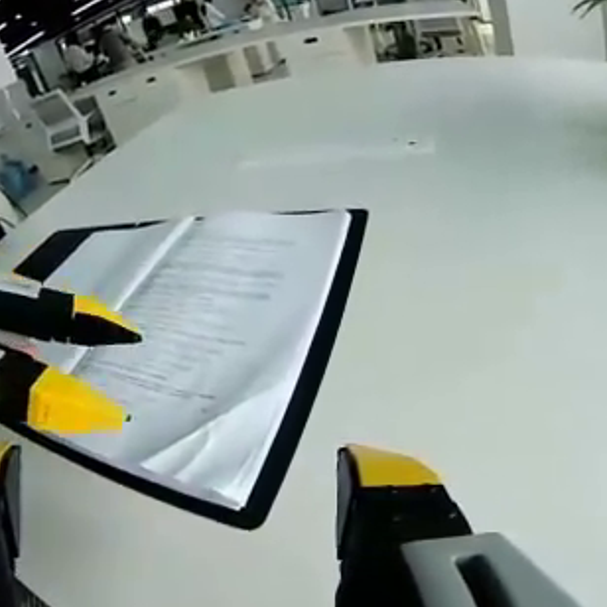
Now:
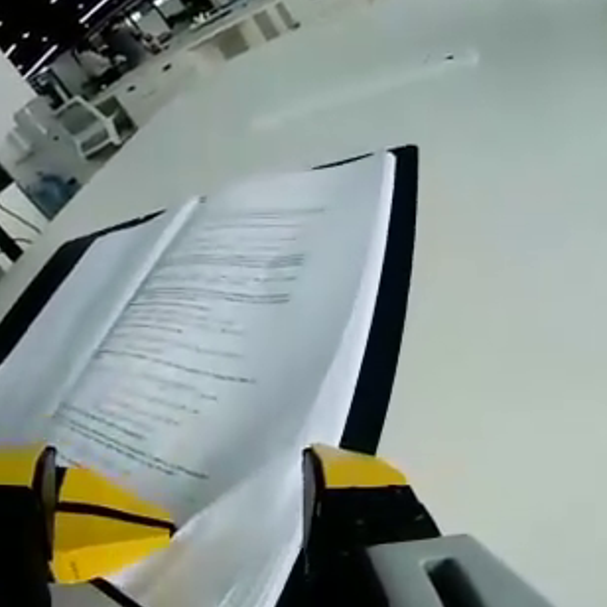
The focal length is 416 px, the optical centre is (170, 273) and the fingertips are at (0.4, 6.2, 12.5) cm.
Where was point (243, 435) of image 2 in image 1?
[236, 380]
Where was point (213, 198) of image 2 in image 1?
[209, 220]
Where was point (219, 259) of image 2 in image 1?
[217, 267]
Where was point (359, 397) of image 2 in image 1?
[304, 373]
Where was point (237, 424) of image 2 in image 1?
[232, 373]
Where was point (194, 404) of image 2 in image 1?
[201, 357]
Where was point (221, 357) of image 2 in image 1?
[222, 330]
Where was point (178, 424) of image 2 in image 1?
[187, 369]
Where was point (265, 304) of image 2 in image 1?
[252, 299]
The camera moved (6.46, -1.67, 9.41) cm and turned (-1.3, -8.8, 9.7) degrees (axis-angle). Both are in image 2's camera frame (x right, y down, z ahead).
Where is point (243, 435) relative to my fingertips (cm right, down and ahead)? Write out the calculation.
Same point in image 1: (236, 380)
Lens distortion: too large to triangulate
Depth ≈ 16.6 cm
Right of the camera ≈ 3.1 cm
Down from the camera ≈ 6.9 cm
Offset = (right, down, depth) - fingertips = (3.1, 6.9, 16.6) - (0.4, 6.2, 12.5) = (2.7, 0.7, 4.1) cm
Would closing now pinch that exact spot? no
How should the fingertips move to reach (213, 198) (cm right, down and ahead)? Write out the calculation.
Same point in image 1: (209, 220)
Lens distortion: small
With the camera's turn undone = (209, 220) rotated by (1.3, 8.8, -9.7) degrees = (264, 197)
Shift in x = 264 - 213 = 51 px
Pixels from centre = 264 - 170 = 94 px
Depth = (focal length × move right - pixels from centre × move ahead) / shift = (416 × 6.46 - 94 × 9.41) / 51 = (2687.36 - 884.54) / 51 = 1802.82 / 51 = 35.3 cm
Right of the camera = (x - centre x) × depth / focal length = (213 - 170) × 35.3 / 416 = 3.6 cm
Down from the camera = (y - centre y) × depth / focal length = (198 - 273) × 35.3 / 416 = -6.4 cm
Offset = (right, down, depth) - fingertips = (3.6, -6.4, 35.3) - (0.4, 6.2, 12.5) = (3.2, -12.6, 22.8) cm
Would closing now pinch that exact spot? no
